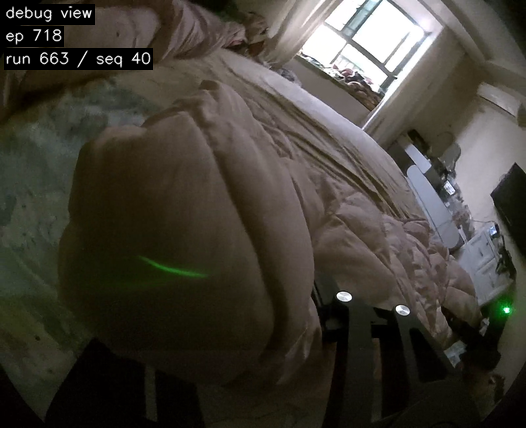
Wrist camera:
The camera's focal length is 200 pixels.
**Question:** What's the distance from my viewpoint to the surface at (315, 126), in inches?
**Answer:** 27.7

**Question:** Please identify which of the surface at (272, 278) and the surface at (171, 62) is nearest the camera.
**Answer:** surface at (272, 278)

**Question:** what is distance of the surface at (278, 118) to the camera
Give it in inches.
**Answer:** 22.7

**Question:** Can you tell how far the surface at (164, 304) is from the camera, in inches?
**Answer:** 2.1

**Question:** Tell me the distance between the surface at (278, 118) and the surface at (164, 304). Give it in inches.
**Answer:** 24.2

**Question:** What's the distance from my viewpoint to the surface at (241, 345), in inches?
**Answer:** 2.2

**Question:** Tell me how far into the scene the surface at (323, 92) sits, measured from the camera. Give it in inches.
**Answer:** 83.5

